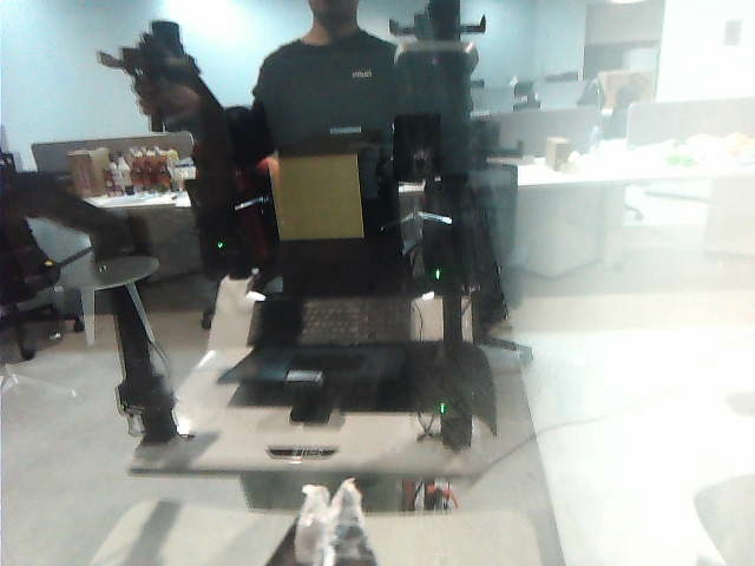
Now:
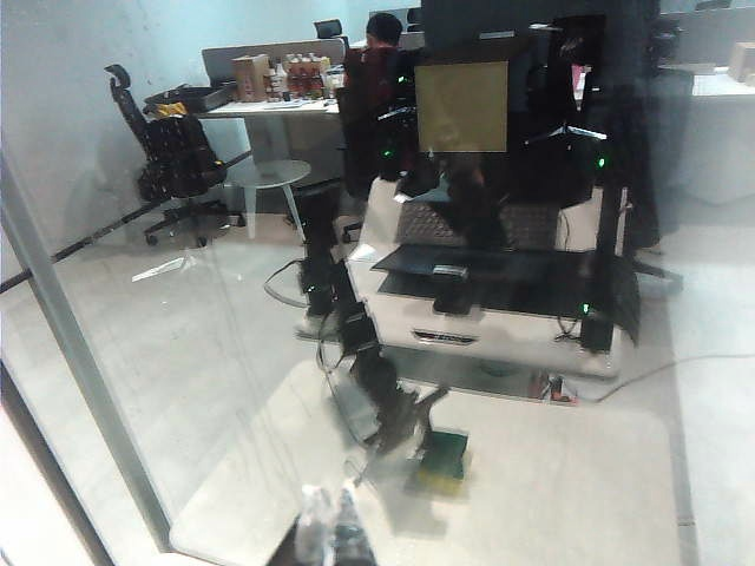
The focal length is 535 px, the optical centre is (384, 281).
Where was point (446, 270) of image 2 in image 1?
[300, 376]
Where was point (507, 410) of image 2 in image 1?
[374, 531]
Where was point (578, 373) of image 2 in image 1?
[443, 475]
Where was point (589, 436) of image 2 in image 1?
[459, 549]
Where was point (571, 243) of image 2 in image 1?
[425, 333]
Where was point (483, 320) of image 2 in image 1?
[343, 426]
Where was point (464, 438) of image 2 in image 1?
out of view
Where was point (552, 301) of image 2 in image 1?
[411, 396]
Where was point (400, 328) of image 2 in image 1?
[254, 447]
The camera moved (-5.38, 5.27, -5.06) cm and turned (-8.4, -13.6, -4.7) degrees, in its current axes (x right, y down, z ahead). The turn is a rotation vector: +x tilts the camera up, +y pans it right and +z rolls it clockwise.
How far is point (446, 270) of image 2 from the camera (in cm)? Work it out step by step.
In image 1: (300, 376)
Lens distortion: small
Corrected for the turn = (300, 376) rotated by (8.4, 13.6, 4.7) degrees = (424, 294)
Shift in y = 294 - 270 = 24 px
Pixels from centre = 294 - 281 = 13 px
Depth = (focal length × move down - pixels from centre × move ahead) / shift = (535 × 5.27 - 13 × (-5.06)) / 24 = (2819.45 - (-65.78)) / 24 = 2885.23 / 24 = 120.2 cm
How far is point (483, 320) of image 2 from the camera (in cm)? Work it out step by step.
In image 1: (343, 426)
Lens distortion: small
Corrected for the turn = (343, 426) rotated by (8.4, 13.6, 4.7) degrees = (462, 346)
Shift in y = 346 - 320 = 26 px
Pixels from centre = 346 - 281 = 65 px
Depth = (focal length × move down - pixels from centre × move ahead) / shift = (535 × 5.27 - 65 × (-5.06)) / 26 = (2819.45 - (-328.9)) / 26 = 3148.35 / 26 = 121.1 cm
